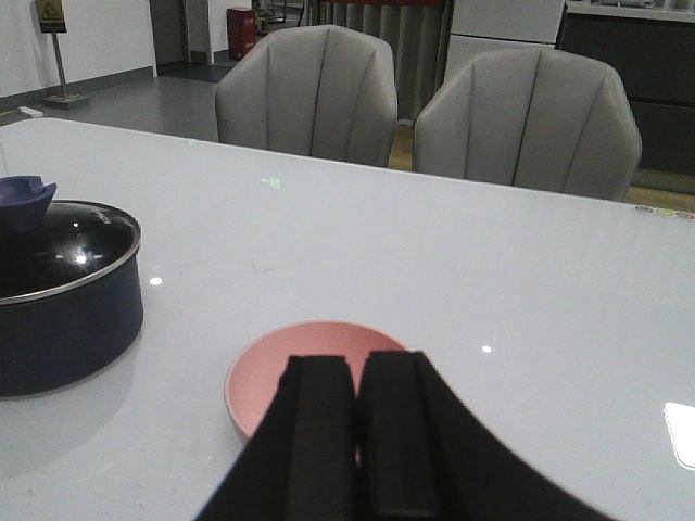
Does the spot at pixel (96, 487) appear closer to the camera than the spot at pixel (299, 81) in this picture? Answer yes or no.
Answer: yes
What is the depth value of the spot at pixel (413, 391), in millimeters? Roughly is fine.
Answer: 106 mm
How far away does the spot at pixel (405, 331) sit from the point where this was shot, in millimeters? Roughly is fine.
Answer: 511 mm
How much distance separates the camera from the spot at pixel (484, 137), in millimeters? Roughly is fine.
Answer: 1212 mm
